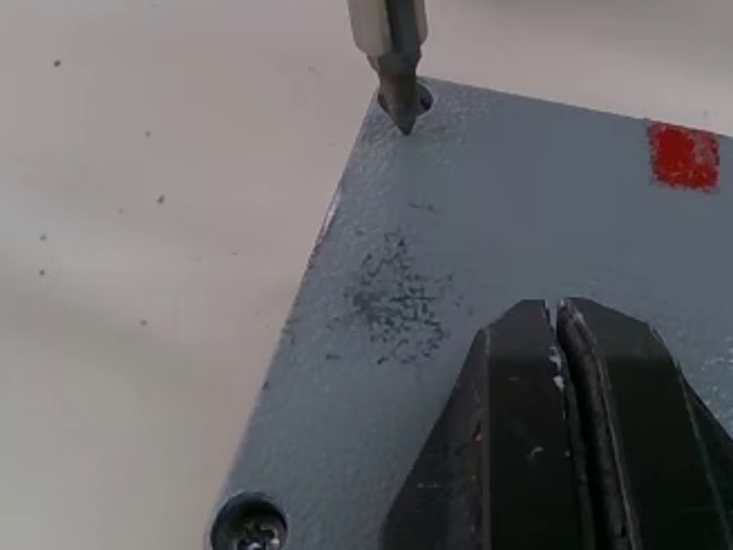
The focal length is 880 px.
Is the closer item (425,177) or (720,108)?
(425,177)

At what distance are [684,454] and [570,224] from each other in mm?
50

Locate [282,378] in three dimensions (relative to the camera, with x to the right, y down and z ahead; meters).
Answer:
(-0.009, 0.012, 0.104)

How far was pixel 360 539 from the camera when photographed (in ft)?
0.31

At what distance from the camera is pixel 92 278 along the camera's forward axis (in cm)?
17.9

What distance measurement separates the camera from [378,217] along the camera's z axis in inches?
4.52

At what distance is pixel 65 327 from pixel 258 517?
89mm

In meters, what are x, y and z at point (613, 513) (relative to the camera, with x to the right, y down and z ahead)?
(0.018, 0.017, 0.063)

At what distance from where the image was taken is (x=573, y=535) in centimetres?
6.1

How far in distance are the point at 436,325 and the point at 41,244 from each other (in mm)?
107

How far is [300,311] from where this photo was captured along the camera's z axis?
10.9 centimetres

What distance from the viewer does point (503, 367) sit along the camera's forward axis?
0.08 m

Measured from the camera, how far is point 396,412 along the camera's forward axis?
3.98 inches

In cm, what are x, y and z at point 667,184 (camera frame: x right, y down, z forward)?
(4.0, -1.2, 11.4)

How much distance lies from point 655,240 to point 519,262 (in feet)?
0.06

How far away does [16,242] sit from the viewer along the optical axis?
0.18m

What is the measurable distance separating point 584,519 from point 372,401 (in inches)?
1.65

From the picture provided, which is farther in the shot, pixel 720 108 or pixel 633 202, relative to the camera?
pixel 720 108

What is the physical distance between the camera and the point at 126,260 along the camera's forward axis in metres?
0.18

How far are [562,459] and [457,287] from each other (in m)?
0.04

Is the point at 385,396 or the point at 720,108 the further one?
the point at 720,108
